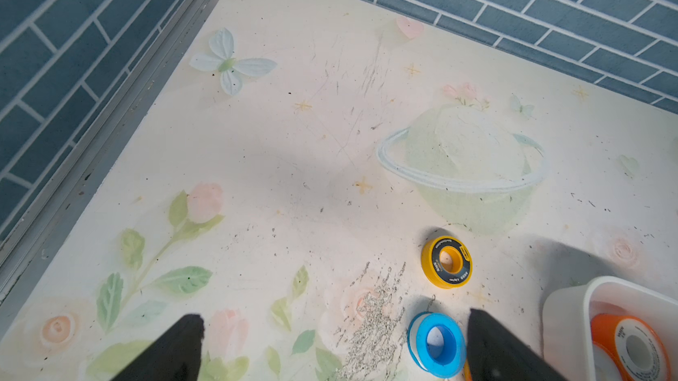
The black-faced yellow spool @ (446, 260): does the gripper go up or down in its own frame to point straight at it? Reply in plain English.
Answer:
In gripper coordinates, pointing straight at the black-faced yellow spool @ (446, 260) requires the gripper to move down.
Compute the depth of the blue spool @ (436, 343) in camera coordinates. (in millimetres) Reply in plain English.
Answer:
The camera is 298mm from the blue spool @ (436, 343).
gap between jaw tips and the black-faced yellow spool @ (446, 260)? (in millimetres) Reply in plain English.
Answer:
Approximately 281mm.
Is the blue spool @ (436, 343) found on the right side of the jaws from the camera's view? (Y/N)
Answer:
Y
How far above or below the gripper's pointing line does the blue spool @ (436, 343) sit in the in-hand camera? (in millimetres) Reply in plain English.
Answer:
Shift 212mm down to line up.
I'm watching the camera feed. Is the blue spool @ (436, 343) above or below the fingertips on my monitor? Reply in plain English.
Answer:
The blue spool @ (436, 343) appears below the fingertips in the photo.
